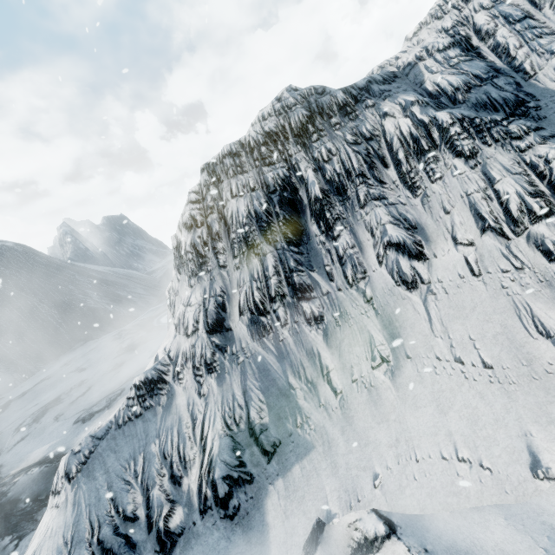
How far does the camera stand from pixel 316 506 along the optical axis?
3.02 metres

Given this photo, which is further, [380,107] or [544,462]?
[380,107]

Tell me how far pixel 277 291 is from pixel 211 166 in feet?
11.2

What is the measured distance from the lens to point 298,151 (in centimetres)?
571

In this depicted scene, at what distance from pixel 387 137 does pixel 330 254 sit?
258 centimetres

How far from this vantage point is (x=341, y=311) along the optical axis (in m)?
4.46

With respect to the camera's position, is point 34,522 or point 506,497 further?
point 34,522

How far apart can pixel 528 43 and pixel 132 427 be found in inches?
389

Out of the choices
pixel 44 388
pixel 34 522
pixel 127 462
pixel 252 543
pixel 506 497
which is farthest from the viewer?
pixel 44 388

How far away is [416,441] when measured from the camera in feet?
9.99

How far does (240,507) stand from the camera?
3279mm

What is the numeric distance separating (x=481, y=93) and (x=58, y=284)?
90.6ft

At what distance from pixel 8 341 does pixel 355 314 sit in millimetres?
23357

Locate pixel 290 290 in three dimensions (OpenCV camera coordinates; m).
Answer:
(0.23, 0.22, 4.79)

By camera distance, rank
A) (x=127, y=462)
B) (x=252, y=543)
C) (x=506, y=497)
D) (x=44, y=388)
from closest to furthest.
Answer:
1. (x=506, y=497)
2. (x=252, y=543)
3. (x=127, y=462)
4. (x=44, y=388)

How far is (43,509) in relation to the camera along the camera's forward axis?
15.8 ft

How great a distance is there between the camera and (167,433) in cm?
417

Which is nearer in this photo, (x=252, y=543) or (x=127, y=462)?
(x=252, y=543)

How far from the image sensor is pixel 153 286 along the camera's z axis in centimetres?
3114

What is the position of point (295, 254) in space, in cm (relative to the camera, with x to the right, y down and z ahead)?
(32, -42, 504)

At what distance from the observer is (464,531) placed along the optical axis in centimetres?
234

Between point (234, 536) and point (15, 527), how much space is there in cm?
433

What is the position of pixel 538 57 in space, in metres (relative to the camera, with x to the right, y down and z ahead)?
(4.81, -4.04, 5.10)
